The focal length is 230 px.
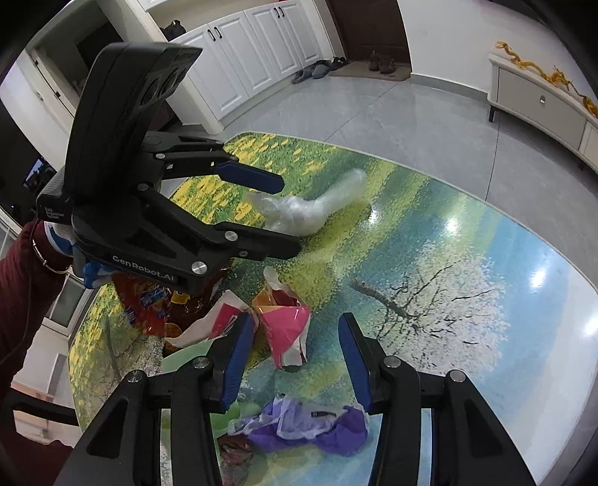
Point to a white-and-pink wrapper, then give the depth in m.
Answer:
[220, 322], 0.153 m

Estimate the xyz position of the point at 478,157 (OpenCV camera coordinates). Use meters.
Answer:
(0.813, -0.456, 0.698)

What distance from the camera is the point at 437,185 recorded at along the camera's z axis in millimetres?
166

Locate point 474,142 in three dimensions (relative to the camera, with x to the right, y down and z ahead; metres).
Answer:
(0.864, -0.566, 0.740)

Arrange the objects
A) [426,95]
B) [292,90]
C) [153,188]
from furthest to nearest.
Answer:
[292,90] → [426,95] → [153,188]

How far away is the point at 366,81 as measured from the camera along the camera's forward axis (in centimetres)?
136.0

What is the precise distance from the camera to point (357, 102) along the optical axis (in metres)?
1.20

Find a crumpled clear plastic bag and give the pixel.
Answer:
(313, 209)

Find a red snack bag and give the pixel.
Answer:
(150, 307)

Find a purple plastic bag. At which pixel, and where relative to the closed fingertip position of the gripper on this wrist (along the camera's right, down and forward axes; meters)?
(310,426), offset (0.007, 0.045, -0.037)

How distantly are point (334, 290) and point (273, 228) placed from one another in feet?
0.22

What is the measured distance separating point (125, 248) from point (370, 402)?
11.5cm

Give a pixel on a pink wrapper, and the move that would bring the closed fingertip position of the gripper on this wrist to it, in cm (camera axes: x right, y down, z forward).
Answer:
[286,328], offset (-0.6, 0.3, 0.1)

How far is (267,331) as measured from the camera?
0.440ft

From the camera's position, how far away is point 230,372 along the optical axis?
74 mm

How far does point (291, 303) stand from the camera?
150 millimetres

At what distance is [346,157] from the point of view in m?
0.22

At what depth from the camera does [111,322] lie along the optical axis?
0.24 meters

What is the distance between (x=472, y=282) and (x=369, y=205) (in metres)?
0.10

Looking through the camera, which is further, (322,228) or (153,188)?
(322,228)

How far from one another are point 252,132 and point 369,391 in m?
0.38

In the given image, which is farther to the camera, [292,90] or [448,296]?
[292,90]

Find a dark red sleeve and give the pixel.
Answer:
(22,299)
